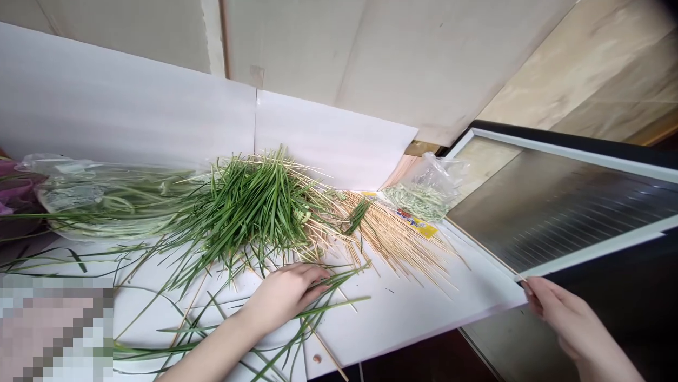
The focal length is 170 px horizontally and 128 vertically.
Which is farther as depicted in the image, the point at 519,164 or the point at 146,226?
the point at 519,164

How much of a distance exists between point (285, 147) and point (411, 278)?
57.2cm

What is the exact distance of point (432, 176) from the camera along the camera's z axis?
605 millimetres

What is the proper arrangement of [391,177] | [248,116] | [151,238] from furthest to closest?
[391,177] → [248,116] → [151,238]

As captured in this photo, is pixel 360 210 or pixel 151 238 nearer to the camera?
pixel 151 238

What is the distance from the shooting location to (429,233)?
58.7cm

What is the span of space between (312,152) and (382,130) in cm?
25.0

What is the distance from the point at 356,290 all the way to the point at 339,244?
0.437 ft

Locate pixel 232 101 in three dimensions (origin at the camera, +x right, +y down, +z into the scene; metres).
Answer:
(-0.257, -0.287, 0.413)

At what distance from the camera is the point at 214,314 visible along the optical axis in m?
0.241

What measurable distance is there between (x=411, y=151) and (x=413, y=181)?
0.721 ft

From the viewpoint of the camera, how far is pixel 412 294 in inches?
14.34

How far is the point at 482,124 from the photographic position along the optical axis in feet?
2.000

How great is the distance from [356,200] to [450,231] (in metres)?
0.372

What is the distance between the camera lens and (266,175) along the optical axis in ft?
1.407

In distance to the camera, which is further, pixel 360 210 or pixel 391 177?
pixel 391 177

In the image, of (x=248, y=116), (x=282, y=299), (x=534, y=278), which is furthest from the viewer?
(x=248, y=116)

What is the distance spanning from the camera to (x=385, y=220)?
57.9 centimetres

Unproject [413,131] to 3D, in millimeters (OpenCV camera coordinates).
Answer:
(256, -271, 616)

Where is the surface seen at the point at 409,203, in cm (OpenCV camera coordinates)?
(26.6, 6.4, 66.4)

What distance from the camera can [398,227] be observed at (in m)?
0.564

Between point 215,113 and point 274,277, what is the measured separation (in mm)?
493

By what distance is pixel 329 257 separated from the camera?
0.391 meters
